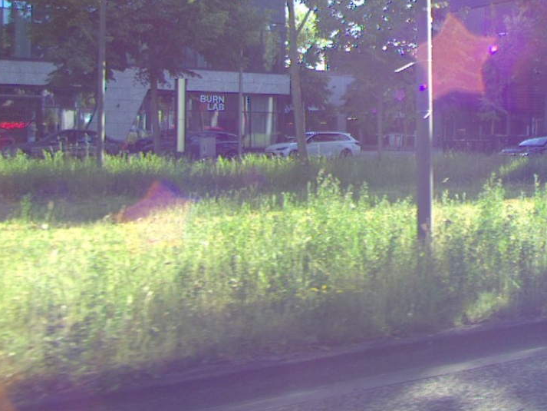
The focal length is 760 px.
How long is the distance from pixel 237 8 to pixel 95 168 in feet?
47.2

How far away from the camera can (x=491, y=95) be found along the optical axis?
5398 centimetres

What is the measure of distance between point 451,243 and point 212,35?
22070 mm

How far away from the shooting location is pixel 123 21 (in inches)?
1055

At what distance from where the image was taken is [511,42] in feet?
123

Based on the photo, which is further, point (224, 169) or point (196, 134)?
point (196, 134)

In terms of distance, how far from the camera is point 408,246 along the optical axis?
5932mm

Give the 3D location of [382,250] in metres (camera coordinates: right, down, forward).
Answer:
(0.85, 0.33, 5.84)

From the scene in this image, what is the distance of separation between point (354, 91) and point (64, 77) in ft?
102

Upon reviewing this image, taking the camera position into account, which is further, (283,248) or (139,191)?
(139,191)

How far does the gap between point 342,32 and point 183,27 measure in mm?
7507

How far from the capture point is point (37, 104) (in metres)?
46.2

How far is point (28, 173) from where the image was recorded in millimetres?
13779

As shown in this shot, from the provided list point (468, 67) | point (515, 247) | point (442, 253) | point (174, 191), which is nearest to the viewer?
point (515, 247)

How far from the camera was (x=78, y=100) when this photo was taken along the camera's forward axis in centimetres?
4100

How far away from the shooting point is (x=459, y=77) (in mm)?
57874

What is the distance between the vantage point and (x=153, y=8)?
90.2ft

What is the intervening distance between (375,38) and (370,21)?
1088mm

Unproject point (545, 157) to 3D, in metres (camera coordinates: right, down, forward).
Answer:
(7.37, -1.25, 19.89)

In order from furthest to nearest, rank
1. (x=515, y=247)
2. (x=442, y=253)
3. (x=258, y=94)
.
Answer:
1. (x=258, y=94)
2. (x=442, y=253)
3. (x=515, y=247)

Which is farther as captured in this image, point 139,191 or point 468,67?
point 468,67

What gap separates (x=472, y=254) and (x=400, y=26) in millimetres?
24898

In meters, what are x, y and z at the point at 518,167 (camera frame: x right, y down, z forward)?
(6.10, -0.90, 18.39)
